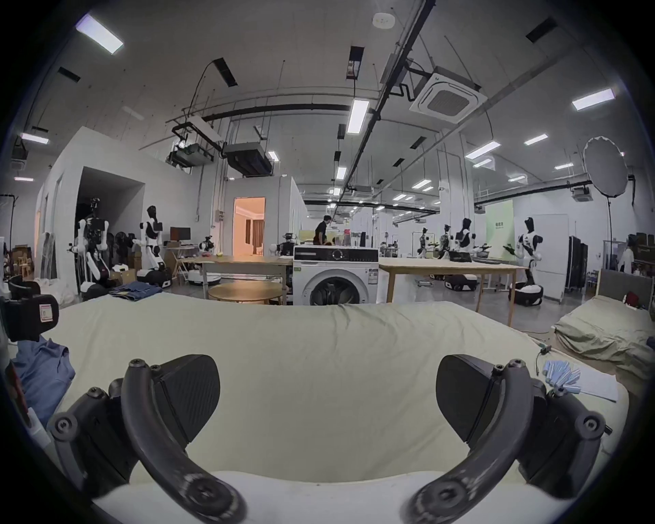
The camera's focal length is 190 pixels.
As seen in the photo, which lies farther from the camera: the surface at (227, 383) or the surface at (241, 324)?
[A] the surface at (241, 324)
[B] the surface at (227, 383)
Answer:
[A] the surface at (241, 324)
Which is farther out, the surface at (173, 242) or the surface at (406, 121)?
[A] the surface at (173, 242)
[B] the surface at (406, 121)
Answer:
[B] the surface at (406, 121)
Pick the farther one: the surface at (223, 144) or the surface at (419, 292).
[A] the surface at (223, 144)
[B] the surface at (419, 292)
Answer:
[A] the surface at (223, 144)
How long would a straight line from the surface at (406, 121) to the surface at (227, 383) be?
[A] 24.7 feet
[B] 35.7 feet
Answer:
[A] 24.7 feet
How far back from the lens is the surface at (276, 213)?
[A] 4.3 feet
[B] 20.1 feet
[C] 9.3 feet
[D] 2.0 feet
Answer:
[B] 20.1 feet
